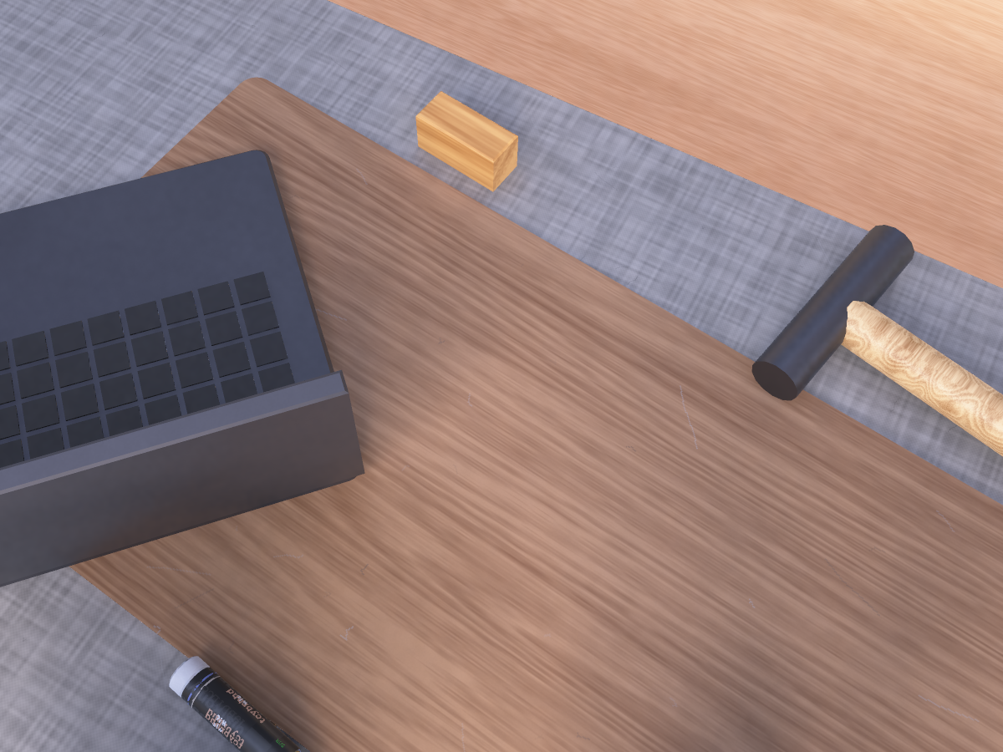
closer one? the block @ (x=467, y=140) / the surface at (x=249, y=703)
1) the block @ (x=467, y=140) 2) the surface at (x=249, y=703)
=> 2) the surface at (x=249, y=703)
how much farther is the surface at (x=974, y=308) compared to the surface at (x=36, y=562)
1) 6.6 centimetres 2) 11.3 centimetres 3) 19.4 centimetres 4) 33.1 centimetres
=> 2) 11.3 centimetres
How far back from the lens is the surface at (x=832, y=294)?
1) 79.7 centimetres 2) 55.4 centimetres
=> 2) 55.4 centimetres
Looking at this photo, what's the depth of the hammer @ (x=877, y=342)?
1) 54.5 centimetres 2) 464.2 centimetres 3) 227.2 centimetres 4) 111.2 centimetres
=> 1) 54.5 centimetres
